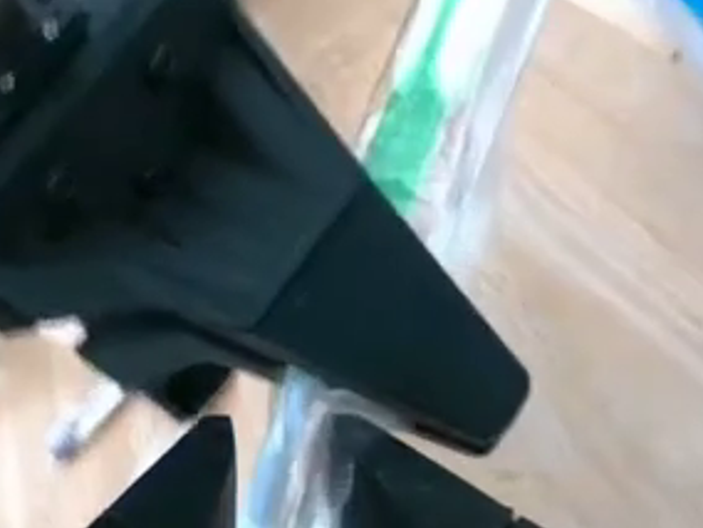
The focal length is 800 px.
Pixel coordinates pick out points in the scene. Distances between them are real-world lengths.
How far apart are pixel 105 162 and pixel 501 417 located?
0.069 metres

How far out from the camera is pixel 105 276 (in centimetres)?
11.7

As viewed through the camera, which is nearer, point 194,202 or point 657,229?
point 194,202

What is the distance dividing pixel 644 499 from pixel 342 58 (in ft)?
0.869

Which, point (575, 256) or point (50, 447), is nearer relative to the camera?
point (575, 256)

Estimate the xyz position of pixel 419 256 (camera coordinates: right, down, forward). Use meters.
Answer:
(0.009, -0.001, 0.123)

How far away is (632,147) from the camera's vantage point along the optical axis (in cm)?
29.5

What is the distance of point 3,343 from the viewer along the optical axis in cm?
52.8

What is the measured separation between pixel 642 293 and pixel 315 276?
174 mm

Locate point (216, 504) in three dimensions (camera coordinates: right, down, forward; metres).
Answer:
(-0.013, 0.023, 0.075)

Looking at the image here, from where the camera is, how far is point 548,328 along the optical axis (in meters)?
0.282

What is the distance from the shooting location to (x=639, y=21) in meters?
0.316

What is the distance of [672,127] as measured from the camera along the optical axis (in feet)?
0.948

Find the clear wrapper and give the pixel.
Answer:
[278, 442]

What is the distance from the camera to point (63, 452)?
1.392 feet

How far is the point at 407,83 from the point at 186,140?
4.2cm

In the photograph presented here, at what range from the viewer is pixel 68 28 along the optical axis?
0.116 meters

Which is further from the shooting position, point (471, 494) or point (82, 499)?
point (82, 499)
